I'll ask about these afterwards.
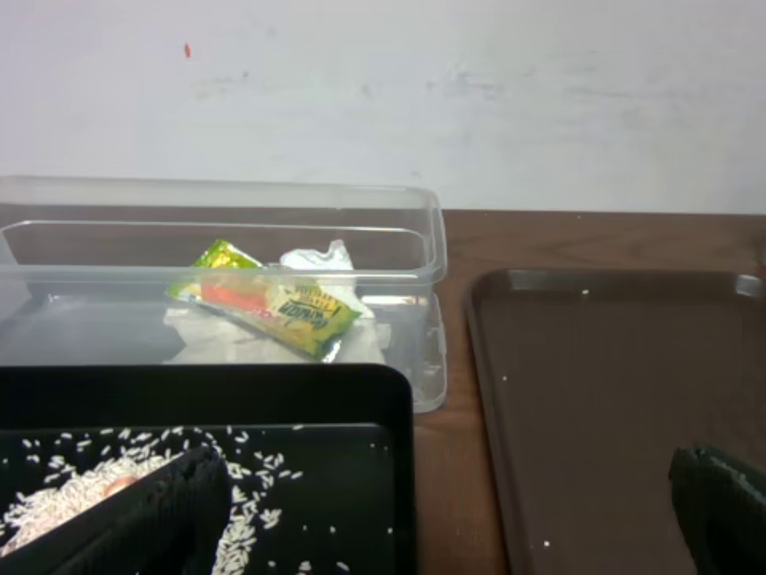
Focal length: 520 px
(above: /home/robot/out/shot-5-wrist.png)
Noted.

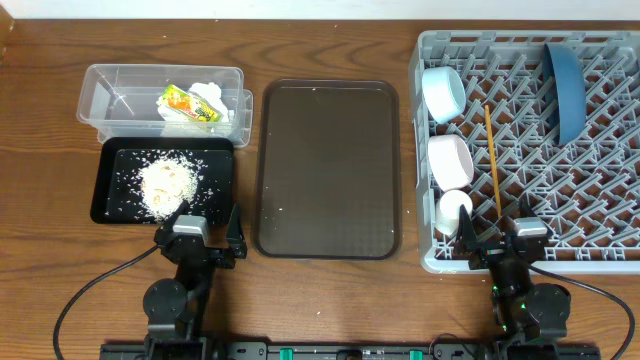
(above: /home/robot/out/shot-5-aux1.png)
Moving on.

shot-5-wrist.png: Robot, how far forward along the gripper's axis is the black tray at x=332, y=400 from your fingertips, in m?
0.182 m
